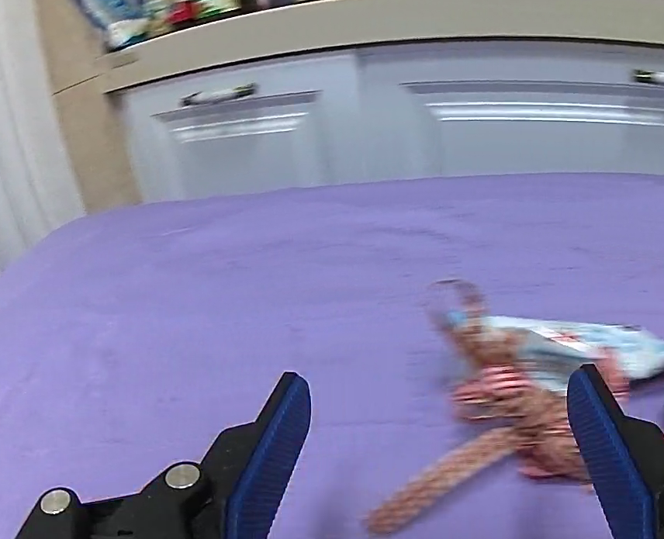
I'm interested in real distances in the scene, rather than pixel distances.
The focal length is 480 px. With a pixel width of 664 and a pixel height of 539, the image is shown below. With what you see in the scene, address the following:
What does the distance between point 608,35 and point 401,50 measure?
0.24 m

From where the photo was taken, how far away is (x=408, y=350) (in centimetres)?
24.6

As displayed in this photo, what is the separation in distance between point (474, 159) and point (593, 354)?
0.43m

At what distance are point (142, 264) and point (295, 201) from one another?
0.15 meters

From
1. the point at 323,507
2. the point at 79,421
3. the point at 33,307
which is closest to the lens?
the point at 323,507

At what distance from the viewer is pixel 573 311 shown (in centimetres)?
24.1

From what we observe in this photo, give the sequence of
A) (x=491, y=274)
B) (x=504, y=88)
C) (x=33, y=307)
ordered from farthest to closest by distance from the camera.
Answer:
(x=504, y=88), (x=33, y=307), (x=491, y=274)

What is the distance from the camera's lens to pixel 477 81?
51.7 centimetres

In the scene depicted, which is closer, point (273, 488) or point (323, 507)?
point (273, 488)

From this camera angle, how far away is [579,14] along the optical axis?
41.8 centimetres

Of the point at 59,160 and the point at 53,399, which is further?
the point at 59,160

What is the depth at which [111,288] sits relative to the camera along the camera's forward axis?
14.30 inches

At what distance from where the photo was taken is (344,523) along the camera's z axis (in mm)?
169

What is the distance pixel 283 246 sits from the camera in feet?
1.21

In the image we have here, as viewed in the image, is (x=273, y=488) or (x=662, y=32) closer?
(x=273, y=488)

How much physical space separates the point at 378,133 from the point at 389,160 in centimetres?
4.1

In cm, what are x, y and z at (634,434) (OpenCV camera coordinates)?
(5.7, 3.4, 7.5)

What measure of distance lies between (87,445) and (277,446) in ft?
0.62

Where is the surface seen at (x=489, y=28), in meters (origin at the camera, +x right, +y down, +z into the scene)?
(0.166, -0.273, 0.463)

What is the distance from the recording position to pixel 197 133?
2.205 feet

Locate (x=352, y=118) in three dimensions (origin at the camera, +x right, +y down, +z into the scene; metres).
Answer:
(0.022, -0.193, 0.591)

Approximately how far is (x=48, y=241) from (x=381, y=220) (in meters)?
0.39

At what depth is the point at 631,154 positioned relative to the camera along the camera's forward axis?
496 mm
